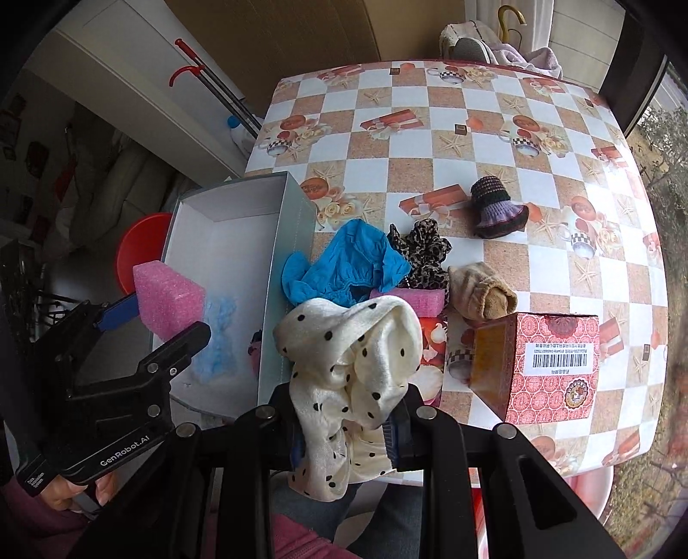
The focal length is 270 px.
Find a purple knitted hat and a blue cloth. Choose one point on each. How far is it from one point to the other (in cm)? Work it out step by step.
Purple knitted hat: at (493, 208), depth ~ 26.6 cm
Blue cloth: at (344, 261), depth ~ 27.9 cm
Difference in the image plane ~ 18.8 cm
Depth difference = 27.9 - 26.6 = 1.3 cm
Total distance = sqrt(difference in the image plane**2 + depth difference**2) = sqrt(18.8**2 + 1.3**2) = 18.8 cm
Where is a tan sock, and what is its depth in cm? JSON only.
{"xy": [480, 292], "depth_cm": 24.3}
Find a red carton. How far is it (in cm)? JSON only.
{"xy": [554, 369], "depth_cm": 13.2}
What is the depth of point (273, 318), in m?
0.27
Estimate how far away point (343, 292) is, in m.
0.27
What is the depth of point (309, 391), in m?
0.09
